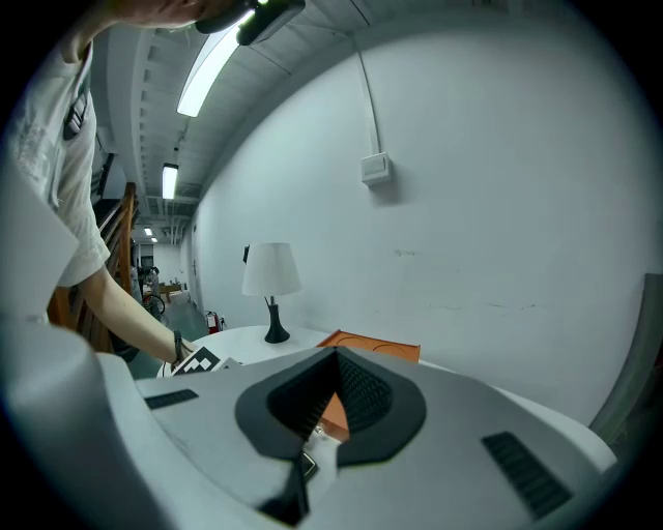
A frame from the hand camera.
shallower of pixel 247,304 and pixel 421,306 - Pixel 421,306.
camera depth of the table lamp at 268,273 - 46.6 cm.
camera depth of pixel 257,214 - 89.3 cm.
depth reading for pixel 326,316 - 61.3 cm.
measured depth of pixel 443,242 - 36.6 cm.
pixel 217,223 z distance from camera - 147.9 cm.
the table lamp at 268,273–pixel 450,321 distance - 54.9 cm.
